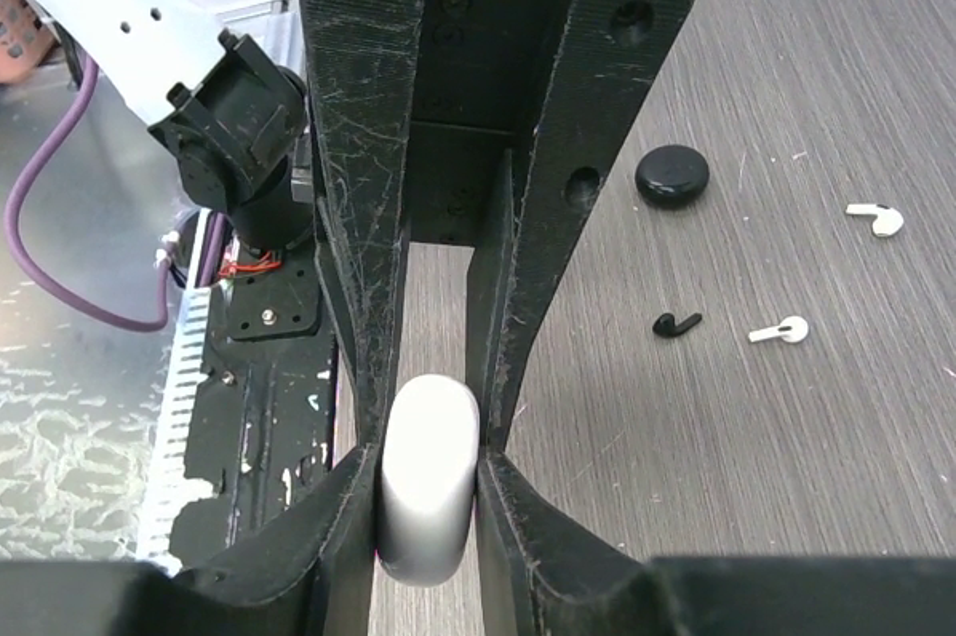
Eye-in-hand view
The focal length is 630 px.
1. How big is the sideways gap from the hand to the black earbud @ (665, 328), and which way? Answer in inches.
right 5.7 inches
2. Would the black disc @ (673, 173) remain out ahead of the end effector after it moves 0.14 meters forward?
yes
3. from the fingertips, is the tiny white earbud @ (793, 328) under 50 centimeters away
yes
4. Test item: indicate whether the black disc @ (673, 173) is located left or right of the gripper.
right
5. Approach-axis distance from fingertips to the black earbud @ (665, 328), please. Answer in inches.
7.6 inches
